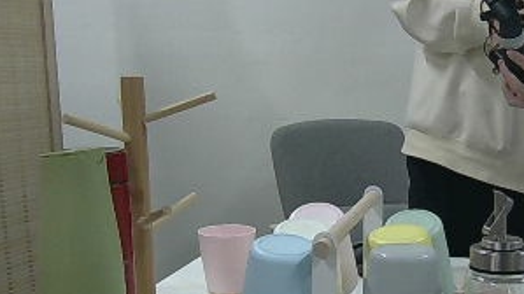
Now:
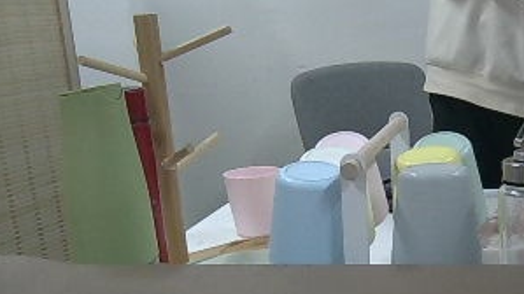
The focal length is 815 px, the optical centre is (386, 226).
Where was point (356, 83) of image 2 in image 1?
[336, 139]
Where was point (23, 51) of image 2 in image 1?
[7, 91]
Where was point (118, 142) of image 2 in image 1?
[96, 205]
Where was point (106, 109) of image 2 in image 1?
[86, 173]
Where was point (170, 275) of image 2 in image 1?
out of view
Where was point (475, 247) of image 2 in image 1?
out of view
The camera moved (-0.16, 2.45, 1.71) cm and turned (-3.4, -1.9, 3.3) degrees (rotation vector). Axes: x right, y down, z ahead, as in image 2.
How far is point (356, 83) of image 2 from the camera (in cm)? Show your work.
In image 1: (336, 139)
Lens distortion: small
Corrected for the turn = (336, 139) rotated by (3.4, 1.9, -3.3) degrees = (356, 92)
Disparity in y = 92 - 83 = 9 px, too small to triangulate
Estimated depth ~ 217.7 cm
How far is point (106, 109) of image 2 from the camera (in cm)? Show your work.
In image 1: (86, 173)
Lens distortion: small
Corrected for the turn = (86, 173) rotated by (3.4, 1.9, -3.3) degrees = (111, 142)
Disparity in y = 142 - 109 = 33 px
Pixels from centre = 142 - 226 = -84 px
Depth = (focal length * move down - pixels from centre * move ahead) / disparity = (815 * 2.45 - (-84) * 1.71) / 33 = (1996.75 - (-143.64)) / 33 = 2140.39 / 33 = 64.9 cm
